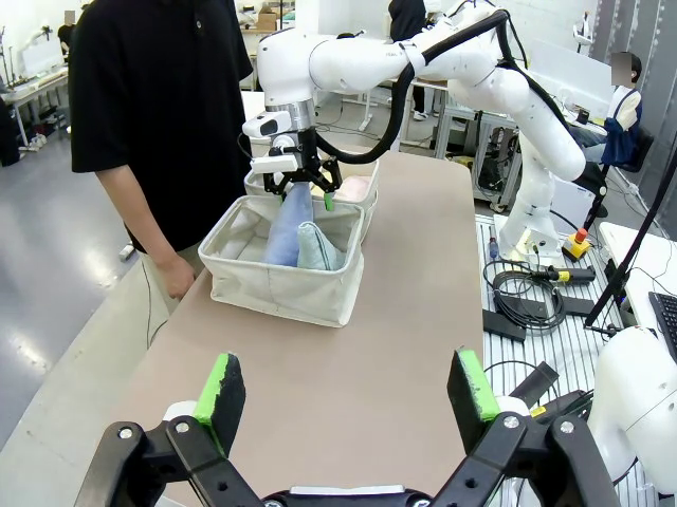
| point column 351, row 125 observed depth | 403.2 centimeters |
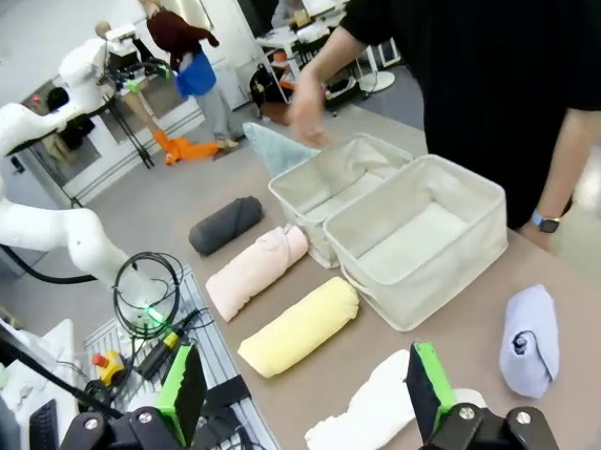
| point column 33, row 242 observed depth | 82.9 centimeters |
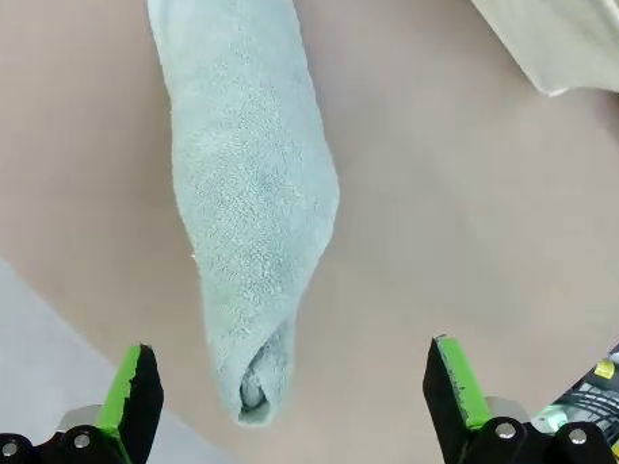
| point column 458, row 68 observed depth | 31.9 centimeters |
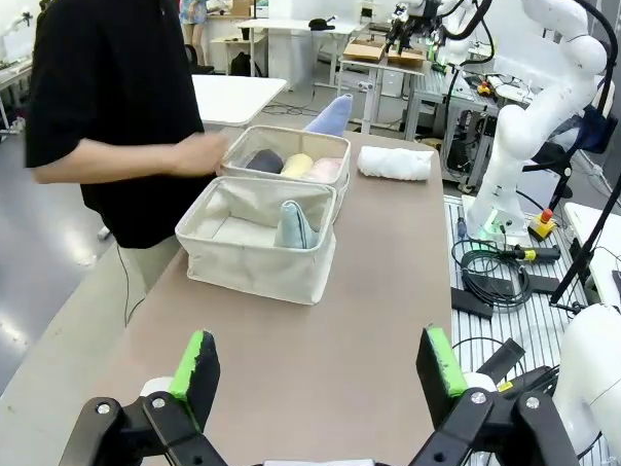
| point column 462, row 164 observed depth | 270.6 centimeters |
